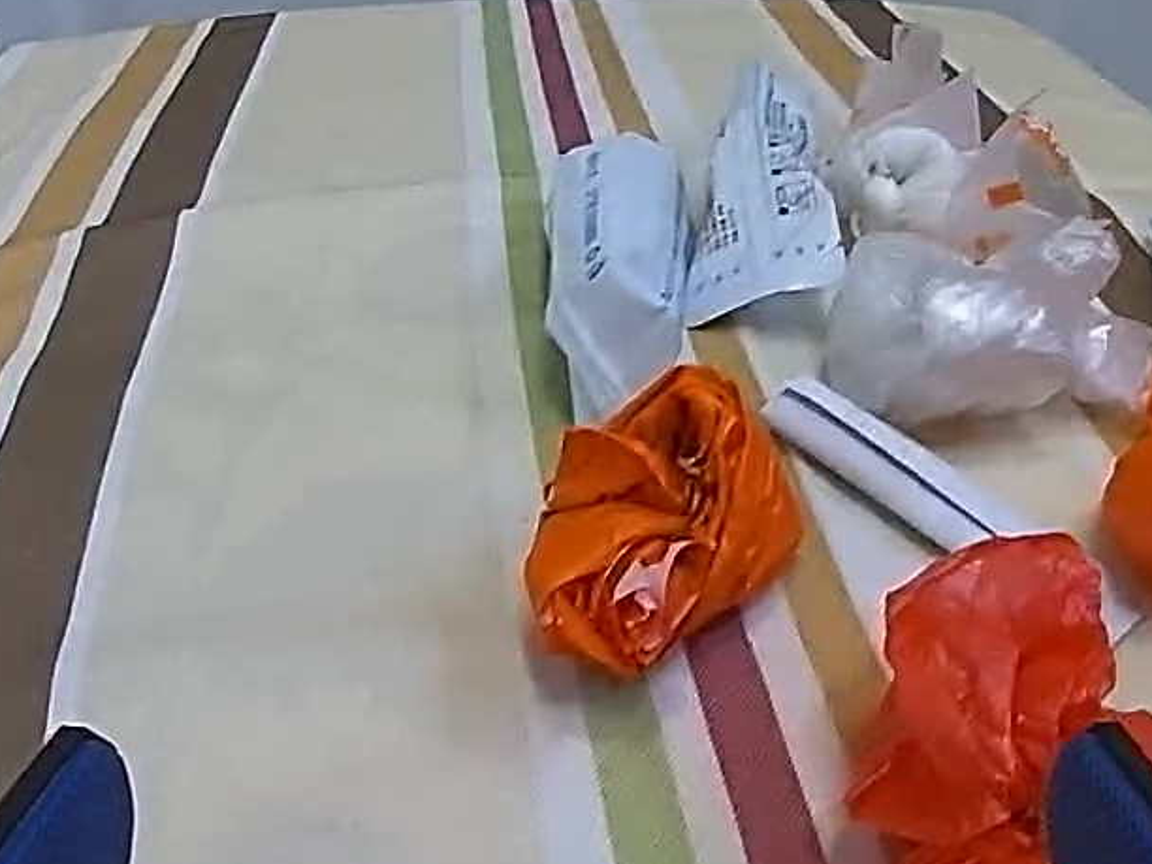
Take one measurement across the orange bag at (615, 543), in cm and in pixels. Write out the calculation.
Real size ≈ 4.9 cm
Opposite edges: (531, 602), (769, 436)
Size in the image = √((769 − 531)² + (602 − 436)²) = 290 px
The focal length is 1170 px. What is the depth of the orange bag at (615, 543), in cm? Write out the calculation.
Depth = focal length × real size / size in the image = 1170 × 4.9 / 290 = 19.8 cm
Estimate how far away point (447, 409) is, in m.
0.258
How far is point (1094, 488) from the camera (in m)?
0.235
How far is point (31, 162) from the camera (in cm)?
37.7
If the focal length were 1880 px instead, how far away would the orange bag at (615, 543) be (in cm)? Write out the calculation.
Depth = focal length × real size / size in the image = 1880 × 4.9 / 290 = 31.8 cm
